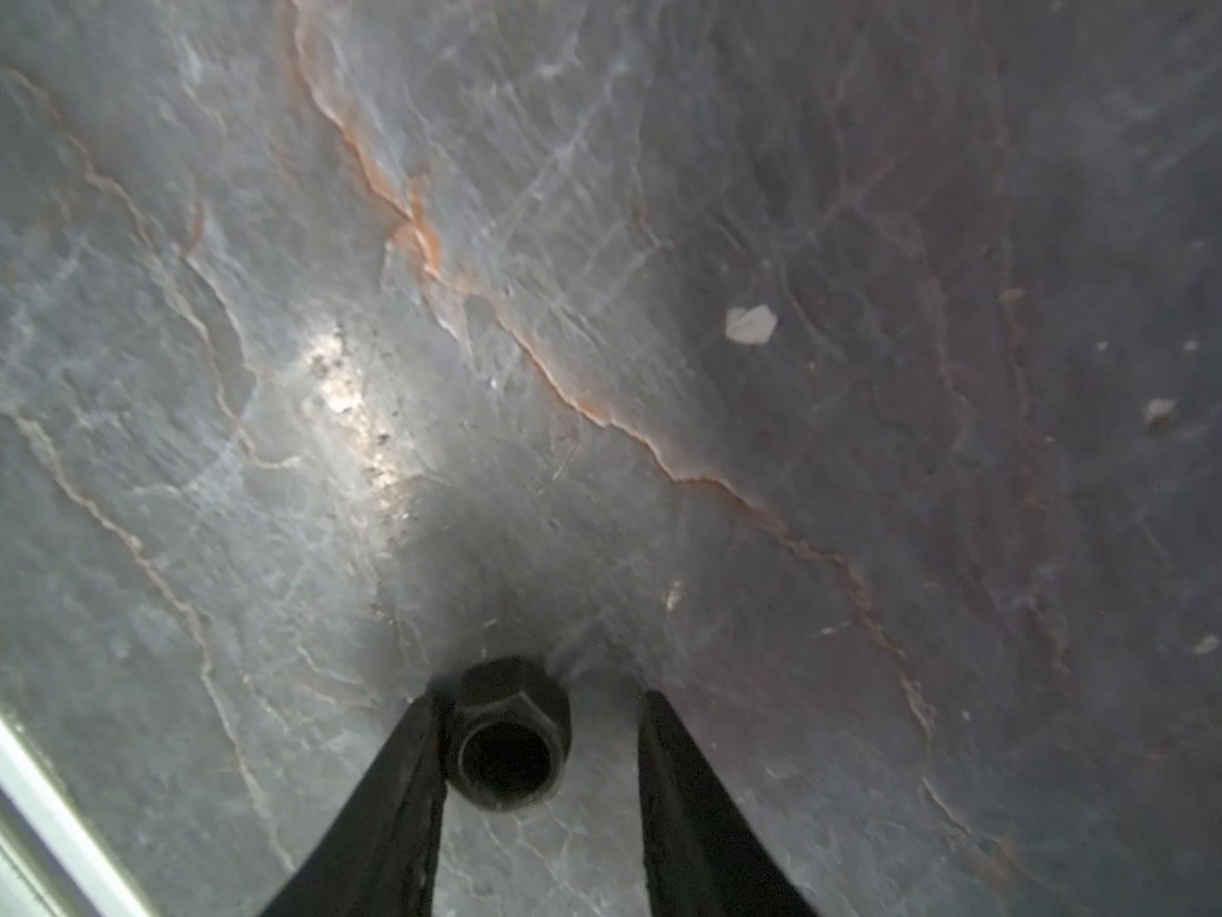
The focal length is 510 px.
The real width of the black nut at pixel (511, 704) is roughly 2 cm.
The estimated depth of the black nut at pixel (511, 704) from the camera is 9 cm.
